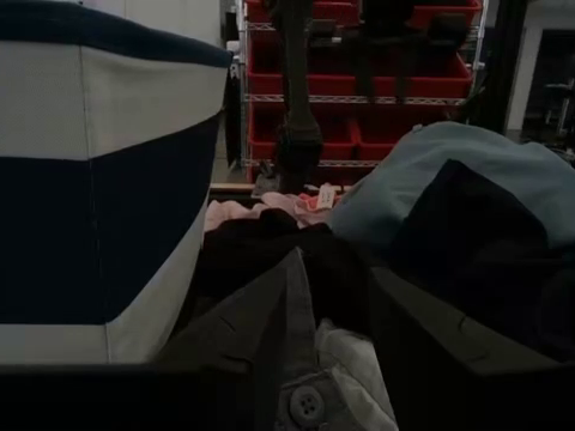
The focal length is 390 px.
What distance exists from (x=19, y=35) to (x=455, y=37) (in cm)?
47.5

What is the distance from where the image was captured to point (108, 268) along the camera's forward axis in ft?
0.47

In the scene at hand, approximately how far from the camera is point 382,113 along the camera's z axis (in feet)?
7.43

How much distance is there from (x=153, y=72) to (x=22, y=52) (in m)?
0.04

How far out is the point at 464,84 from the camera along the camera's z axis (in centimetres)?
201.9

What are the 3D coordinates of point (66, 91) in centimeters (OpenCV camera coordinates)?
(-6.4, -3.6, 11.3)

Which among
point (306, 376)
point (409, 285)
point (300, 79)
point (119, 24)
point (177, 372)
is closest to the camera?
point (177, 372)

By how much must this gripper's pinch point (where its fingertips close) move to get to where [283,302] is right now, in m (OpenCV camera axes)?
(-0.014, -0.001, -0.021)

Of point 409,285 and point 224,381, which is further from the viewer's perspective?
point 409,285

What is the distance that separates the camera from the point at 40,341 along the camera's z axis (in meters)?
0.15

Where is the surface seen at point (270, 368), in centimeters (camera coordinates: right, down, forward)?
(-0.3, 2.9, 7.4)

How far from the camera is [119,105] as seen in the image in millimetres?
128

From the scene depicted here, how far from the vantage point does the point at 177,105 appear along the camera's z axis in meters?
0.17

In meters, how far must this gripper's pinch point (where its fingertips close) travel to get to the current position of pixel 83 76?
0.09

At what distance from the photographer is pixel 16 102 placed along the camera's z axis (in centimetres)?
11.3

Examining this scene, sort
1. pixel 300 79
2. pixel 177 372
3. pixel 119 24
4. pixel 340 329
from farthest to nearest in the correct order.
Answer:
1. pixel 300 79
2. pixel 340 329
3. pixel 119 24
4. pixel 177 372

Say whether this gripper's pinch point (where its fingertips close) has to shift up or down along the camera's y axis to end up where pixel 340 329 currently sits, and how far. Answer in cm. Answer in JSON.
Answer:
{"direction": "down", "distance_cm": 5.6}

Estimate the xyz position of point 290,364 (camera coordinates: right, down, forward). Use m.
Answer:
(0.002, 0.075, 0.193)

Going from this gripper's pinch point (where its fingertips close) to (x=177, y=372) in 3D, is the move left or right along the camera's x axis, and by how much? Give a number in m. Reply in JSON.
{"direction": "left", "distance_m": 0.023}

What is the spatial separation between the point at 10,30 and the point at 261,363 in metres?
0.11

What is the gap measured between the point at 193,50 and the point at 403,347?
0.15m

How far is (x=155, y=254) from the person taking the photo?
0.18m

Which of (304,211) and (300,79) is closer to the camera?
(304,211)

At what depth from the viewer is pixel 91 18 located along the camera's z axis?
0.11 meters

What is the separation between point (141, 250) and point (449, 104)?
2238 mm

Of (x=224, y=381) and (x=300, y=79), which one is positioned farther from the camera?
(x=300, y=79)

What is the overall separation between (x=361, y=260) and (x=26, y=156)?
0.20 m
